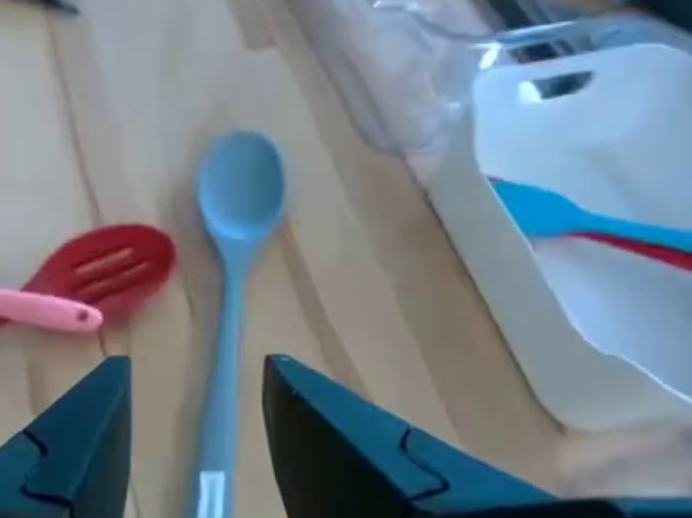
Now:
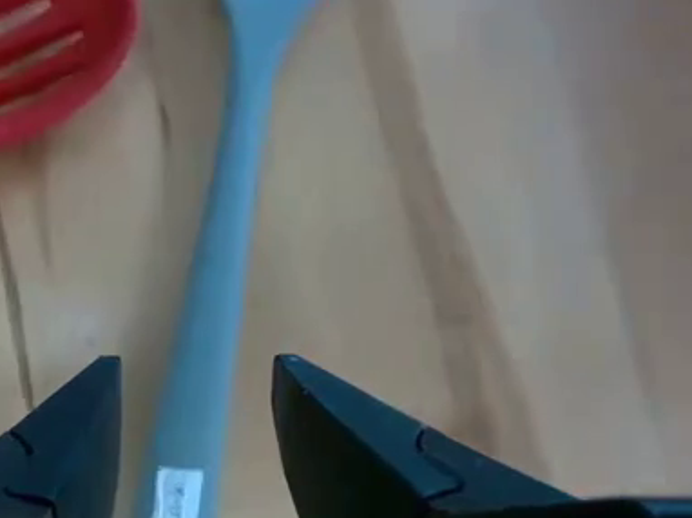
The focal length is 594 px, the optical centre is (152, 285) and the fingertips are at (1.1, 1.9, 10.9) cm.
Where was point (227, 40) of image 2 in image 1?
[220, 266]
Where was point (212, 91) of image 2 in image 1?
[214, 290]
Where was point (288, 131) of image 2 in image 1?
[255, 308]
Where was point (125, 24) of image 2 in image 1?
[170, 257]
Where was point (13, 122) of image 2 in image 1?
[115, 304]
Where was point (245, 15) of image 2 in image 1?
[229, 253]
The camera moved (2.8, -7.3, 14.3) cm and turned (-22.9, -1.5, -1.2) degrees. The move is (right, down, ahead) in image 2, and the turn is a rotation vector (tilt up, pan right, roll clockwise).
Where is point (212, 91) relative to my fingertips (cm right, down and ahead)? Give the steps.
Same point in image 1: (214, 290)
Lens distortion: small
With the camera's turn undone = (214, 290) rotated by (22.9, 1.5, 1.2) degrees = (238, 41)
Parallax in y = 41 - 91 = -50 px
Pixels from centre = 41 - 285 = -244 px
Depth = (focal length × move down - pixels from centre × move ahead) / parallax = (594 × (-7.3) - (-244) × 14.3) / (-50) = (-4336.2 - (-3489.2)) / (-50) = -847 / (-50) = 16.9 cm
Right of the camera = (x - centre x) × depth / focal length = (212 - 152) × 16.9 / 594 = 1.7 cm
Down from the camera = (y - centre y) × depth / focal length = (91 - 285) × 16.9 / 594 = -5.5 cm
Offset = (right, down, depth) - fingertips = (1.7, -5.5, 16.9) - (1.1, 1.9, 10.9) = (0.6, -7.4, 6.0) cm
Would the fingertips close on that exact spot? no
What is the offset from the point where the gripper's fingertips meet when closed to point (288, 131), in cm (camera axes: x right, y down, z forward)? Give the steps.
Same point in image 1: (255, 308)
Lens distortion: small
With the camera's turn undone = (255, 308) rotated by (22.9, 1.5, 1.2) degrees = (281, 63)
Parallax in y = 63 - 131 = -68 px
Pixels from centre = 63 - 285 = -222 px
Depth = (focal length × move down - pixels from centre × move ahead) / parallax = (594 × (-7.3) - (-222) × 14.3) / (-68) = (-4336.2 - (-3174.6)) / (-68) = -1161.6 / (-68) = 17.1 cm
Right of the camera = (x - centre x) × depth / focal length = (288 - 152) × 17.1 / 594 = 3.9 cm
Down from the camera = (y - centre y) × depth / focal length = (131 - 285) × 17.1 / 594 = -4.4 cm
Offset = (right, down, depth) - fingertips = (3.9, -4.4, 17.1) - (1.1, 1.9, 10.9) = (2.8, -6.3, 6.2) cm
Would the fingertips close on that exact spot? no
